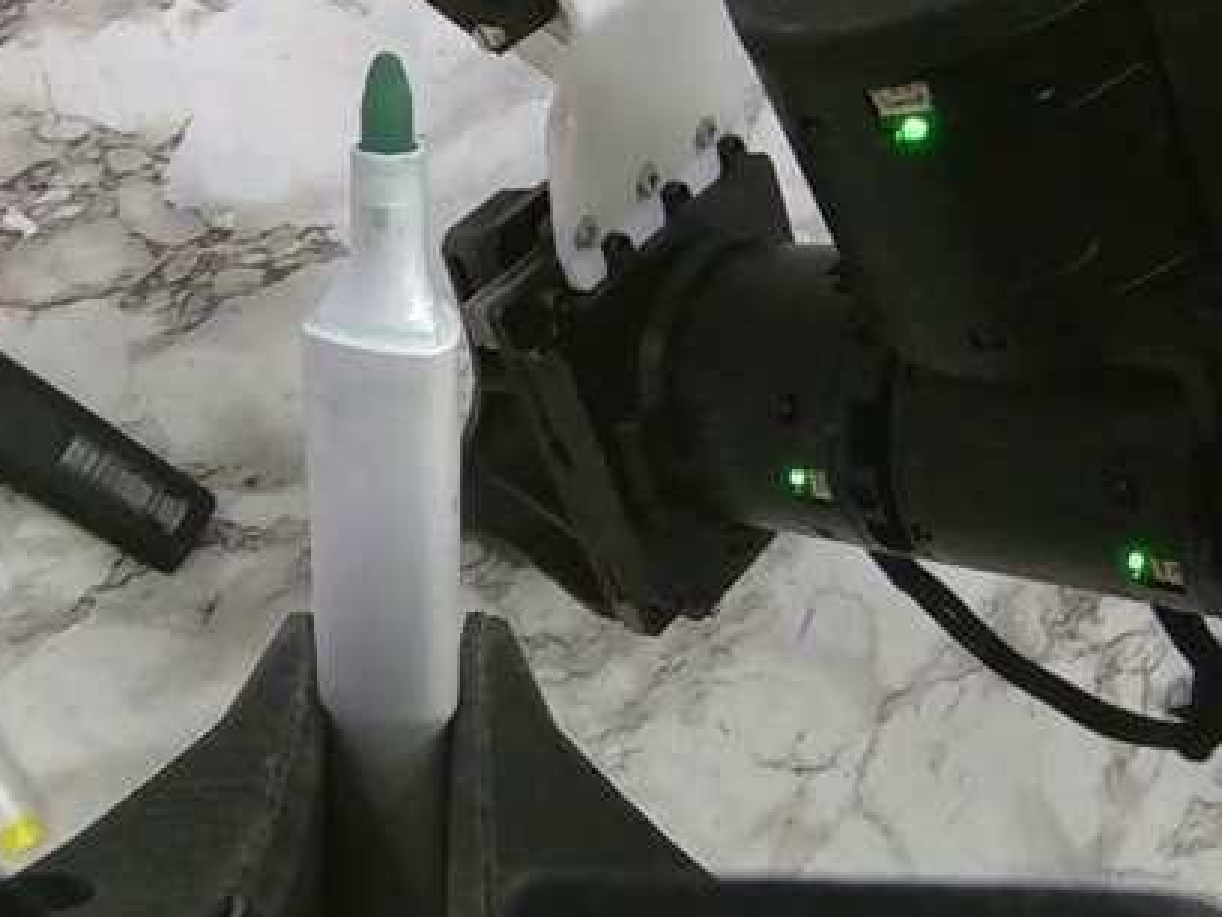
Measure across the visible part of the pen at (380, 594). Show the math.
True size ≈ 1.2 cm
Endpoints: (315, 594), (458, 594)
Size in pixels = 458 − 315 = 143 px
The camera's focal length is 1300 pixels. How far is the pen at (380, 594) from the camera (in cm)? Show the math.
Distance from the camera = focal length × true size ÷ size in pixels = 1300 × 1.2 ÷ 143 = 10.9 cm
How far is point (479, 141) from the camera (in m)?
0.403
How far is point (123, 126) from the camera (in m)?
0.355
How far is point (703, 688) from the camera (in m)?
0.384
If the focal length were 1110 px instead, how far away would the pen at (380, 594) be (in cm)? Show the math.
Distance from the camera = focal length × true size ÷ size in pixels = 1110 × 1.2 ÷ 143 = 9.3 cm
